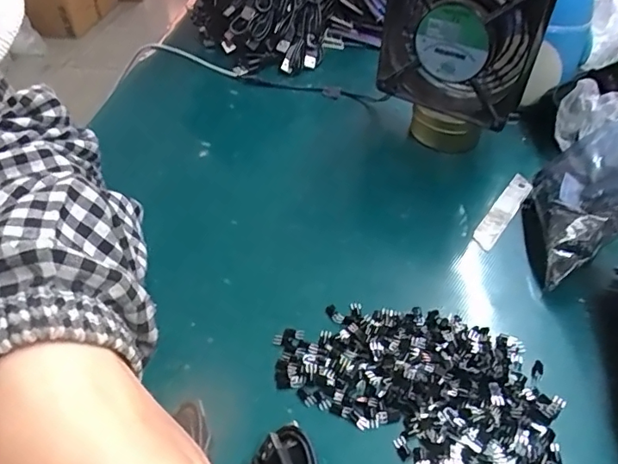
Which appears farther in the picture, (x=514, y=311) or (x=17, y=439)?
(x=514, y=311)

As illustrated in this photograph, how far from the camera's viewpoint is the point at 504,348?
31.0 cm

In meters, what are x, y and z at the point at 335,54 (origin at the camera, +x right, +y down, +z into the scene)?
(0.031, -0.203, 0.592)

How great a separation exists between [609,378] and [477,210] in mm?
162

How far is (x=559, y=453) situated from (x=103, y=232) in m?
0.257

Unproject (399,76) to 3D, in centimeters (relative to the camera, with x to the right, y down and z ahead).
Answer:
(7.9, -13.6, 45.0)

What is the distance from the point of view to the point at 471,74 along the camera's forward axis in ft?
1.345

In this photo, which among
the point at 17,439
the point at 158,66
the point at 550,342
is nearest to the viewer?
the point at 17,439

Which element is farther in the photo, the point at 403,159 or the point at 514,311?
the point at 403,159

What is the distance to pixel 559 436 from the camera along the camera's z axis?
10.86 inches

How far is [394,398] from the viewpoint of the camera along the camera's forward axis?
287 millimetres

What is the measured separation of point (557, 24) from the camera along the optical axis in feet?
1.379

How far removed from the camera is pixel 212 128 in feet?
2.111

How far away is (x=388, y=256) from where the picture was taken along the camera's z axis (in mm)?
577

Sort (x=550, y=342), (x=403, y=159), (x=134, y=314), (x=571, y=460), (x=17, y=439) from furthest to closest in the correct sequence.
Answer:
(x=403, y=159) > (x=550, y=342) > (x=571, y=460) > (x=134, y=314) > (x=17, y=439)

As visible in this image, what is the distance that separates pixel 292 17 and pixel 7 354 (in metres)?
0.466

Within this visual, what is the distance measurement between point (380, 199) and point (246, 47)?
8.40 inches

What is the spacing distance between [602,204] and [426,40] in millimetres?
183

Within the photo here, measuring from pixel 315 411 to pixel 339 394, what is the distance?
17 millimetres

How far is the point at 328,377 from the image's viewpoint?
29.8 centimetres

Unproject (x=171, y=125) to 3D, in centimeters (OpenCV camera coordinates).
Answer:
(-17.6, -13.6, 65.8)

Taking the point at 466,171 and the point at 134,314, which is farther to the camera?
the point at 466,171

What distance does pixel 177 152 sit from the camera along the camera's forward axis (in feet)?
2.210
